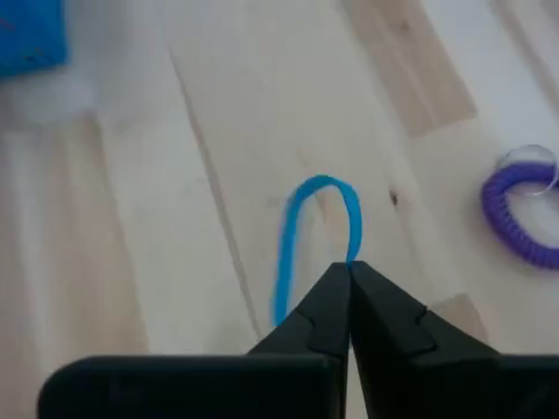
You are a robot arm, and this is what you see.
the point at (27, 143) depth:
0.19 meters.
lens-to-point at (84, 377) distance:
0.04 meters.
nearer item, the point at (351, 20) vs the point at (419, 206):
The point at (419, 206).
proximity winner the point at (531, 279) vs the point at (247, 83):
The point at (531, 279).
